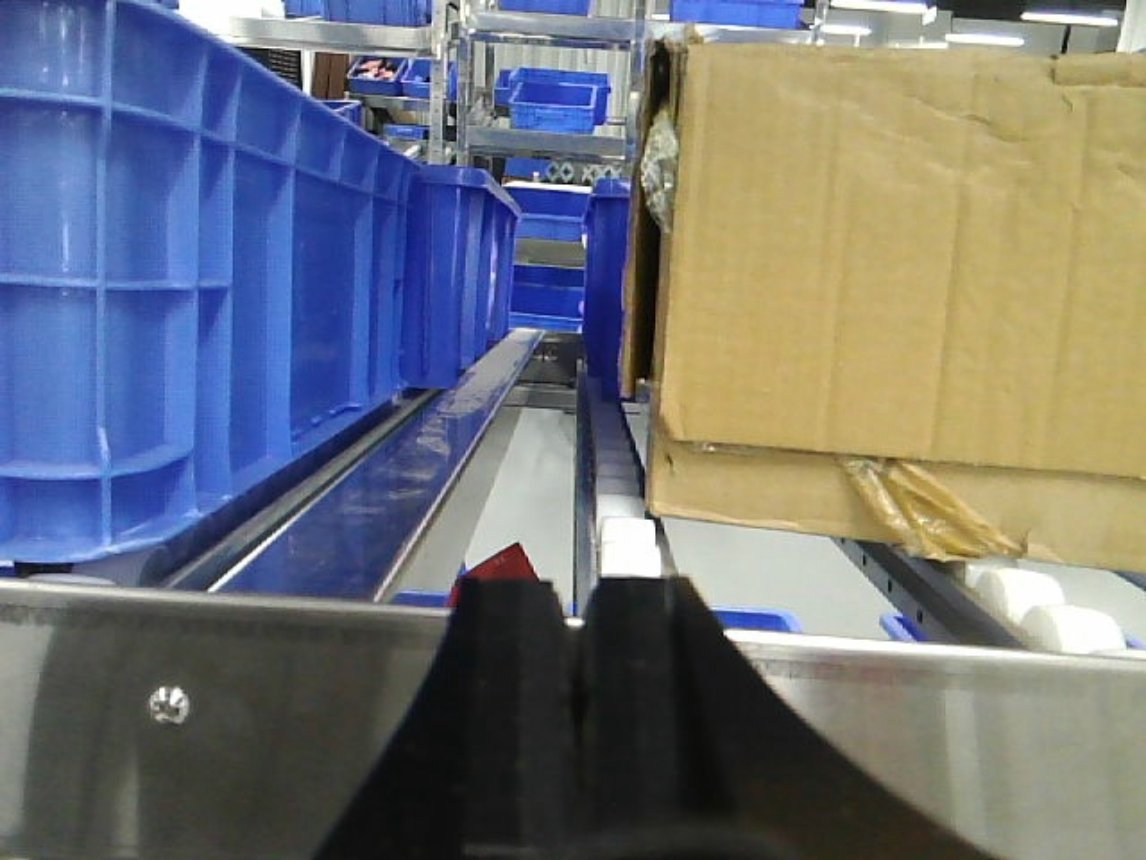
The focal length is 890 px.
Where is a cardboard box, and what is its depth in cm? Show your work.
Pixel: (896, 251)
Opposite edges: (881, 541), (893, 50)
Span in the image = sqrt((893 - 881)^2 + (541 - 50)^2) = 491 px
Actual span: about 18.6 cm
Depth = focal length * actual span / span in the image = 890 * 18.6 / 491 = 33.7 cm
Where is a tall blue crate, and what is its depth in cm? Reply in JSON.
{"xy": [181, 269], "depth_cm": 28.3}
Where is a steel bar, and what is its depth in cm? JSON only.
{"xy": [217, 719], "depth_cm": 20.4}
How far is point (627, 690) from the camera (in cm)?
9.1
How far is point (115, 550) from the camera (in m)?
0.258
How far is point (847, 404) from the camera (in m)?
0.349
